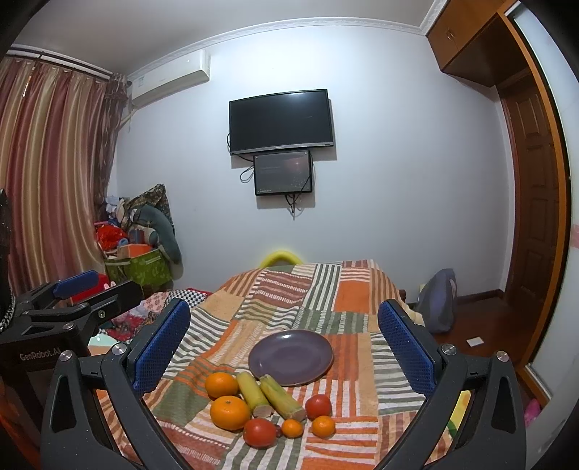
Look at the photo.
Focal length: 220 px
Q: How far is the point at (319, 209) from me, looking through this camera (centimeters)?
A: 151.6
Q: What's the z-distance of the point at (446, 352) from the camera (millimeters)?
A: 64
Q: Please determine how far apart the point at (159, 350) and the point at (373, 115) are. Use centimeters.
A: 169.9
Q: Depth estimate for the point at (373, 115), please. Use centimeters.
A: 131.8
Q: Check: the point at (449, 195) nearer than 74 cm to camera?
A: No.
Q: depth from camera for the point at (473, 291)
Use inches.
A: 55.8
